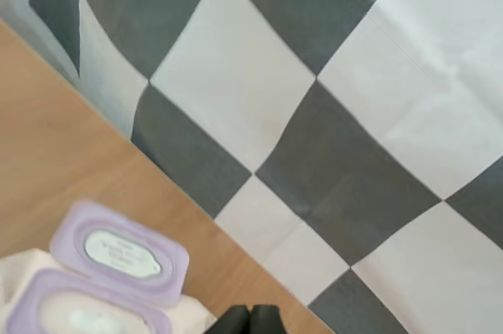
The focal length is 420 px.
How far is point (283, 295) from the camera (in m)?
0.510
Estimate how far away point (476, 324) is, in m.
0.418
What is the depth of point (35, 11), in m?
0.529
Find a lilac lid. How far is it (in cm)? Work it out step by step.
Position in the image: (107, 247)
Opposite edges: (62, 224), (182, 284)
Size in pixels = √((182 − 62)² + (284 − 224)²) = 134 px
Actual size ≈ 11.0 cm
Depth = focal length × actual size / size in pixels = 420 × 11.0 / 134 = 34.5 cm
